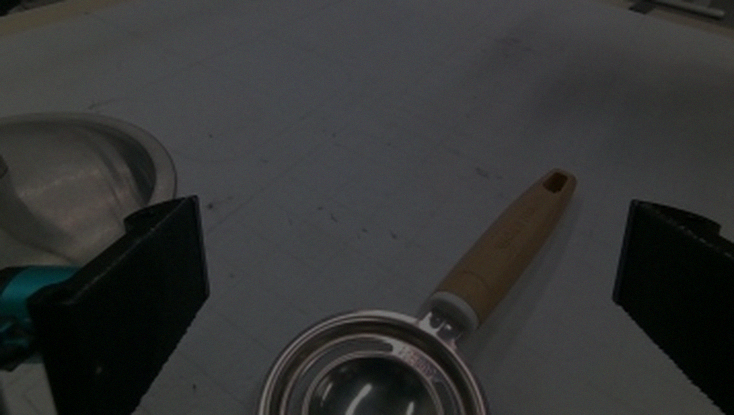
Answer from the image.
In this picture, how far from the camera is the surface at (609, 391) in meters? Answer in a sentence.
The depth of the surface at (609, 391) is 0.168 meters.

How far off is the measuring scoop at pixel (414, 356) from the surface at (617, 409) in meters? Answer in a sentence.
The straight-line distance between the surface at (617, 409) and the measuring scoop at pixel (414, 356) is 0.077 meters.

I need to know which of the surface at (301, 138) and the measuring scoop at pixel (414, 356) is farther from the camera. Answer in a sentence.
Given the surface at (301, 138) and the measuring scoop at pixel (414, 356), the farther one from the lens is the surface at (301, 138).

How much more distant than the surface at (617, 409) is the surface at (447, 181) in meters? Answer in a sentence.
Measured from the camera, the surface at (447, 181) sits behind the surface at (617, 409) by 0.083 meters.

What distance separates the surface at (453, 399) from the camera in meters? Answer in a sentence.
The surface at (453, 399) sits 0.153 meters from the camera.

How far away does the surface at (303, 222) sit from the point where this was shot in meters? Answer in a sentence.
The camera sees the surface at (303, 222) at a depth of 0.214 meters.

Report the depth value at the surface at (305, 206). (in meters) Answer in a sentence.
The surface at (305, 206) has a depth from the camera of 0.222 meters.

